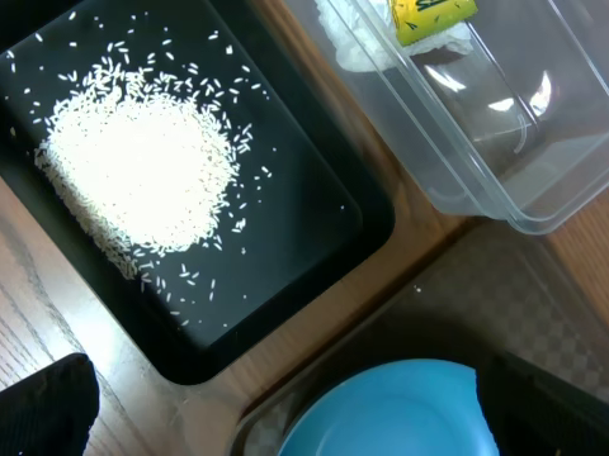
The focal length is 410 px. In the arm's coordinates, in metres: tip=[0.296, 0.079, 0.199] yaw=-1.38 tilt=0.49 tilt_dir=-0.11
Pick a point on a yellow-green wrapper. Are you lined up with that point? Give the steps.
Yellow-green wrapper: pixel (415, 24)
Where the gripper would land: (240, 278)
Offset right in the image ≈ 0.114 m
Offset up in the image ≈ 0.174 m
Image right, in the arm's axes = (cos(yaw), sin(yaw)) = (cos(-1.38), sin(-1.38)) = (0.190, -0.982)
Image up, in the arm's axes = (-sin(yaw), cos(yaw)) = (0.982, 0.190)
Move = offset right × image right + offset up × image up = 0.114 × (0.190, -0.982) + 0.174 × (0.982, 0.190) = (0.193, -0.079) m
Goal = tip + move = (0.296, 0.079) + (0.193, -0.079) = (0.489, 0.000) m
Distance to move = √(0.193² + (-0.079)²) = 0.209 m
Lined up (within 0.02 m)? 0.209 ≥ 0.02, so no
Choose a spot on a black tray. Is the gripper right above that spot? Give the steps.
Black tray: pixel (322, 219)
Where the gripper would land: (240, 278)
Offset right in the image ≈ 0.061 m
Offset up in the image ≈ 0.043 m
Image right, in the arm's axes = (cos(yaw), sin(yaw)) = (cos(-1.38), sin(-1.38)) = (0.190, -0.982)
Image up, in the arm's axes = (-sin(yaw), cos(yaw)) = (0.982, 0.190)
Move = offset right × image right + offset up × image up = 0.061 × (0.190, -0.982) + 0.043 × (0.982, 0.190) = (0.054, -0.052) m
Goal = tip + move = (0.296, 0.079) + (0.054, -0.052) = (0.350, 0.027) m
Distance to move = √(0.054² + (-0.052)²) = 0.075 m
Lined up (within 0.02 m)? 0.075 ≥ 0.02, so no
